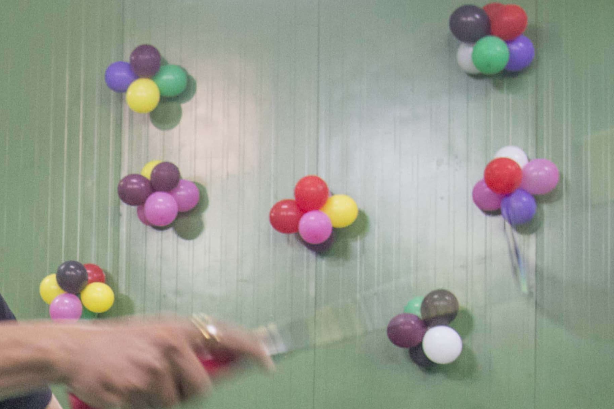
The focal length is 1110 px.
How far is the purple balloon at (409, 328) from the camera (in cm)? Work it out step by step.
Edges: (386, 328), (427, 328)
Actual size ≈ 31.9 cm
Size in pixels = 427 − 386 = 41 px
Depth = focal length × actual size / size in pixels = 1110 × 31.9 / 41 = 863.6 cm
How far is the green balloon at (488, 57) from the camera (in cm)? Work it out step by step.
Edges: (490, 35), (490, 74)
Actual size ≈ 31.0 cm
Size in pixels = 74 − 35 = 39 px
Depth = focal length × actual size / size in pixels = 1110 × 31.0 / 39 = 882.3 cm
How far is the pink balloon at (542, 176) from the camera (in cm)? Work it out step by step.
Edges: (522, 176), (559, 176)
Actual size ≈ 29.2 cm
Size in pixels = 559 − 522 = 37 px
Depth = focal length × actual size / size in pixels = 1110 × 29.2 / 37 = 876.0 cm
